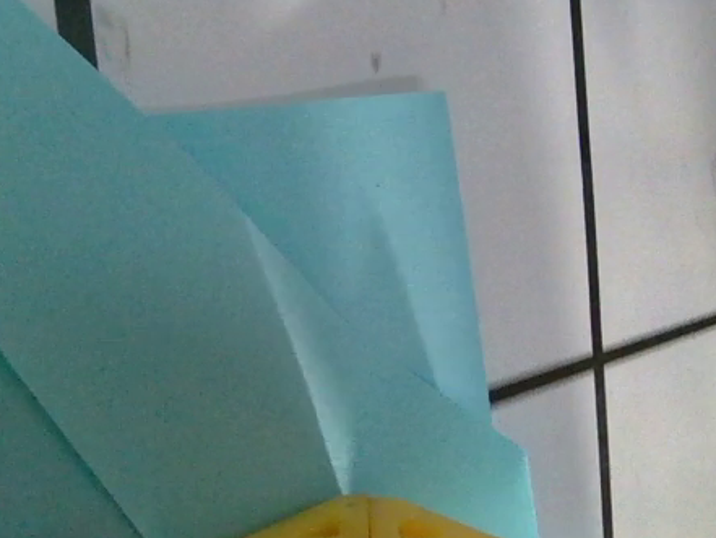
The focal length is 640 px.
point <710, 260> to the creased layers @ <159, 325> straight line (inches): 5.9
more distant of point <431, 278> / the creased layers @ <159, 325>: point <431, 278>
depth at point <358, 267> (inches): 3.8
